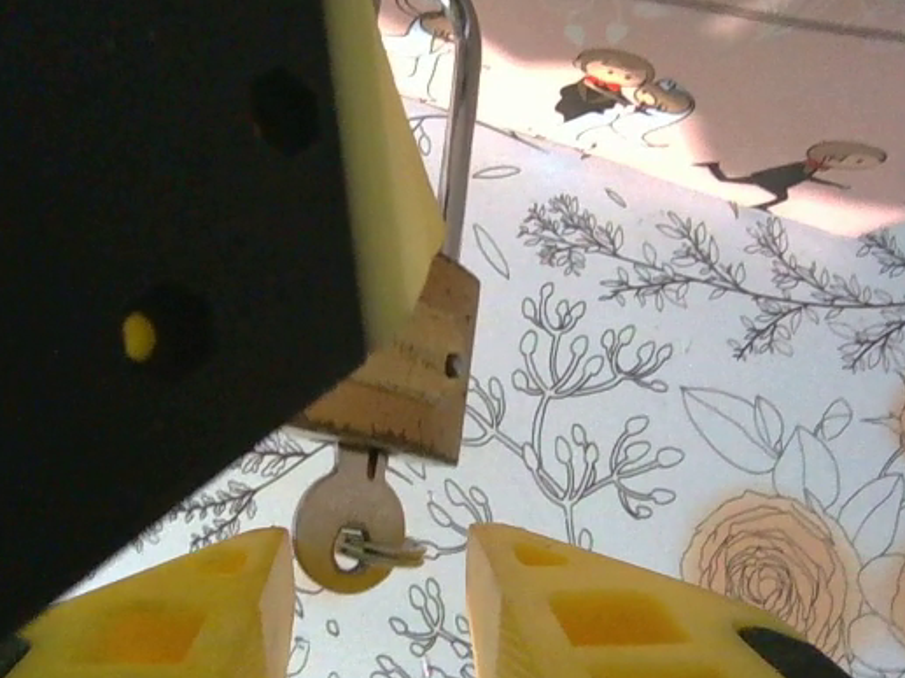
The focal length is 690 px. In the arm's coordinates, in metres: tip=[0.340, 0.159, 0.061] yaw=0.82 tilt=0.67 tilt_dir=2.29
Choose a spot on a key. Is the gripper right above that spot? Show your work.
Key: pixel (347, 535)
Spot straight below the gripper: (381, 561)
Error right in the picture ≈ -0.006 m
Error up in the picture ≈ 0.004 m
Picture right, in the arm's axes = (cos(yaw), sin(yaw)) = (cos(0.82), sin(0.82)) = (0.682, 0.731)
Picture up, in the arm's axes = (-sin(yaw), cos(yaw)) = (-0.731, 0.682)
Move = error right · picture right + error up · picture up = -0.006 · (0.682, 0.731) + 0.004 · (-0.731, 0.682) = (-0.007, -0.002) m
Goal = tip + move = (0.340, 0.159) + (-0.007, -0.002) = (0.333, 0.157) m
Distance to move = √((-0.007)² + (-0.002)²) = 0.007 m
Lined up (within 0.02 m)? 0.007 < 0.02, so yes
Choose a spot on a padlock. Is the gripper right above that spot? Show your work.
Padlock: pixel (403, 361)
Spot straight below the gripper: (381, 561)
Error right in the picture ≈ 0.001 m
Error up in the picture ≈ 0.024 m
Picture right, in the arm's axes = (cos(yaw), sin(yaw)) = (cos(0.82), sin(0.82)) = (0.682, 0.731)
Picture up, in the arm's axes = (-sin(yaw), cos(yaw)) = (-0.731, 0.682)
Move = error right · picture right + error up · picture up = 0.001 · (0.682, 0.731) + 0.024 · (-0.731, 0.682) = (-0.017, 0.017) m
Goal = tip + move = (0.340, 0.159) + (-0.017, 0.017) = (0.323, 0.176) m
Distance to move = √((-0.017)² + 0.017²) = 0.024 m
Lined up (within 0.02 m)? 0.024 ≥ 0.02, so no
